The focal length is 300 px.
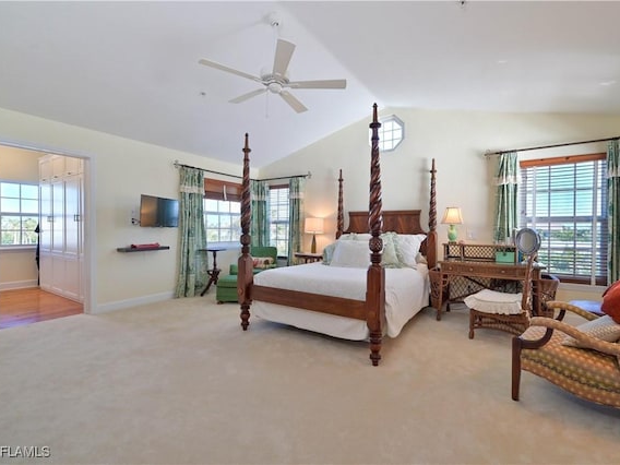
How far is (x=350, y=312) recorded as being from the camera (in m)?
2.91

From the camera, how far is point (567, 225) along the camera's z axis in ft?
12.6

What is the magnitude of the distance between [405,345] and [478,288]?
77.9 inches

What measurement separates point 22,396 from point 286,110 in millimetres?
4185

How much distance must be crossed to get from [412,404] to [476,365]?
3.21 ft

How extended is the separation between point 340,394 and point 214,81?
364 cm

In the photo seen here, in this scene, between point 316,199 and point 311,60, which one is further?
point 316,199

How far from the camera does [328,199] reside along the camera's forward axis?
5.77 metres

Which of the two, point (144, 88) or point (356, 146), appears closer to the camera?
point (144, 88)

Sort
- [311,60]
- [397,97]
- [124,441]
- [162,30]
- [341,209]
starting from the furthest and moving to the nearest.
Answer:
1. [341,209]
2. [397,97]
3. [311,60]
4. [162,30]
5. [124,441]

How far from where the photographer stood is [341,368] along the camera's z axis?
2618 mm

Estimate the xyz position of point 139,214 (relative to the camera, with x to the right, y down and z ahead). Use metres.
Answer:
(-2.63, -0.28, 4.73)

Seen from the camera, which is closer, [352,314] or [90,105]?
[352,314]

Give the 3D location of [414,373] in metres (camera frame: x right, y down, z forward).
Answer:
(0.89, 1.21, 2.50)

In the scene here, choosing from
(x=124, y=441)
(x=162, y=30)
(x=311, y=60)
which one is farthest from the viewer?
(x=311, y=60)

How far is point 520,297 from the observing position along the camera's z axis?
316cm

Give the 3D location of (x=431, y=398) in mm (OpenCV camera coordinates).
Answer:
(887, 1208, 2115)

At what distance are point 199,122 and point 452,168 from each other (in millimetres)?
3919

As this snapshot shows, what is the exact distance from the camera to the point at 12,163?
5994mm

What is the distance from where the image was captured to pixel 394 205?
5.04 metres

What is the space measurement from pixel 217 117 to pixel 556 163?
15.6 ft

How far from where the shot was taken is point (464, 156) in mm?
4454

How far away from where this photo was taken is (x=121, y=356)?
2.91m
